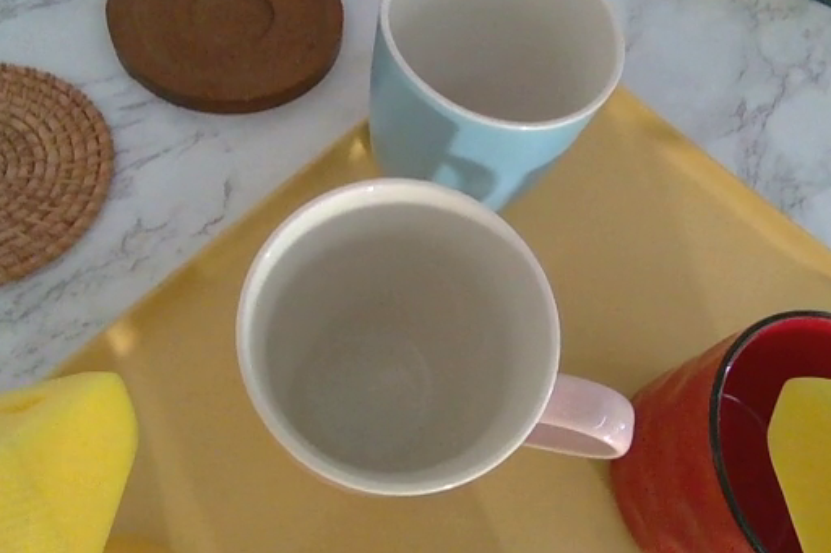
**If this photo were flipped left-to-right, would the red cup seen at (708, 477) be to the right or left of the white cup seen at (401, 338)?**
left

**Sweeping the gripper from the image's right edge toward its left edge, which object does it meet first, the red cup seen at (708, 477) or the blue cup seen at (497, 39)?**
the red cup

